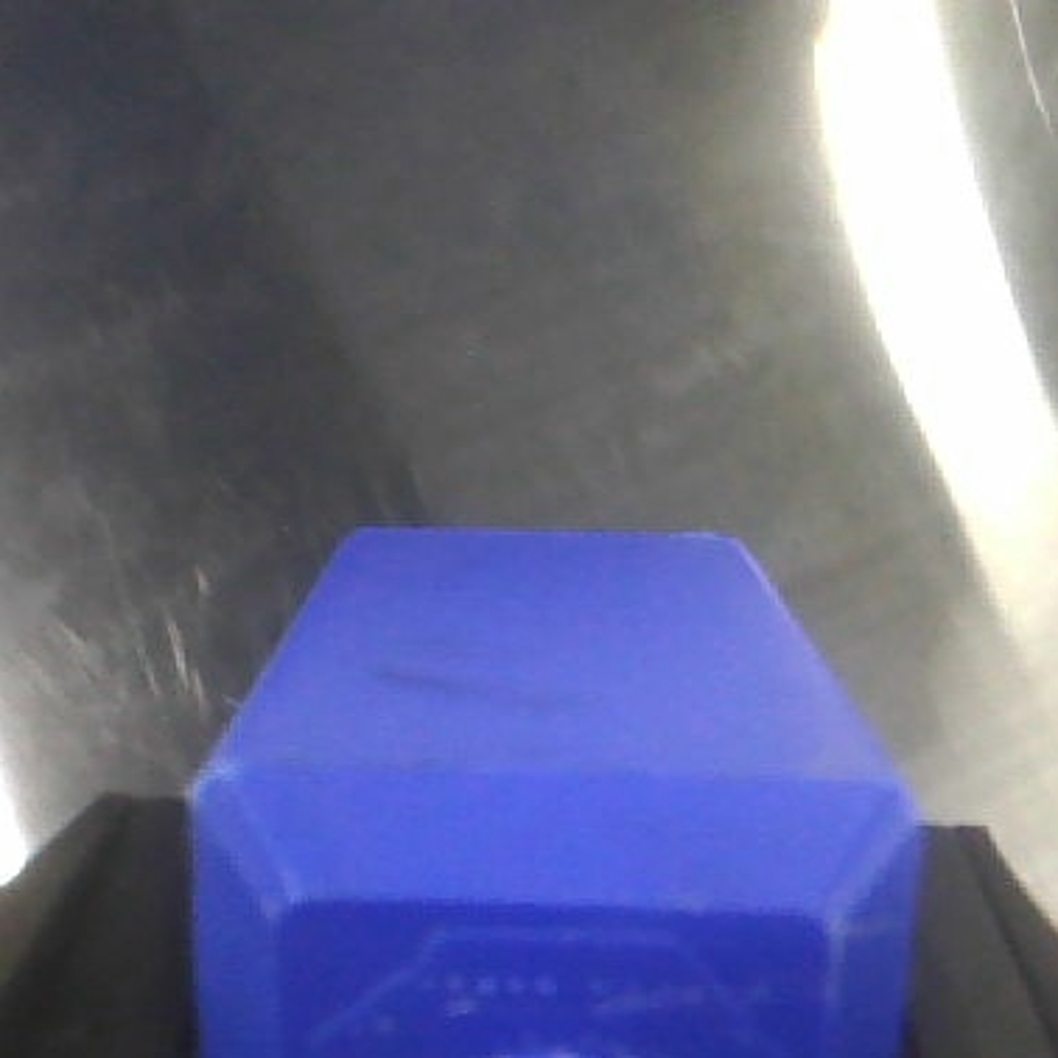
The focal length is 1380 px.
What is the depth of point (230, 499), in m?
0.288
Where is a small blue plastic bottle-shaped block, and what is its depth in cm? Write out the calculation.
Location: (555, 841)
Edges: (197, 936), (908, 936)
Span in pixels = 908 - 197 = 711 px
Physical span ≈ 4.3 cm
Depth = focal length · physical span / span in pixels = 1380 · 4.3 / 711 = 8.3 cm
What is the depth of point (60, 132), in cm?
30.9
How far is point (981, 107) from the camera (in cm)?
32.4
